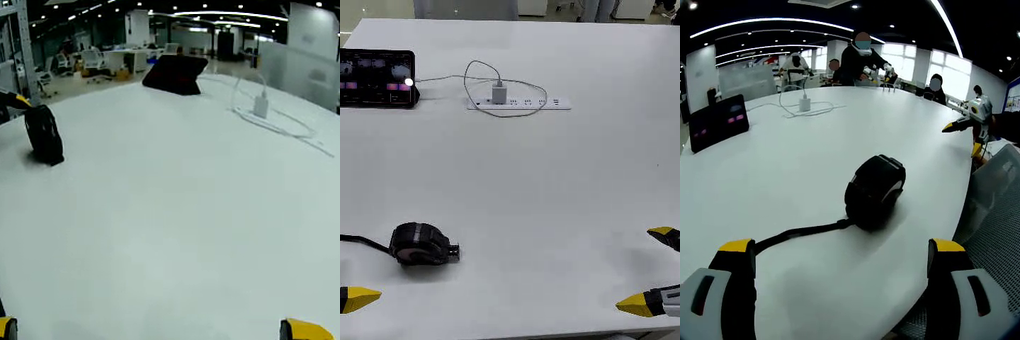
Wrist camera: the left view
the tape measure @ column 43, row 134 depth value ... 32.0 centimetres
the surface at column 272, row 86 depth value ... 114.0 centimetres
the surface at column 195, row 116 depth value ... 50.8 centimetres
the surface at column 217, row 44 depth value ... 505.3 centimetres
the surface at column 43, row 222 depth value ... 22.5 centimetres
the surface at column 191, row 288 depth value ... 17.0 centimetres
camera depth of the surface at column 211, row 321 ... 14.6 centimetres
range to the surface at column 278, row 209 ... 25.8 centimetres
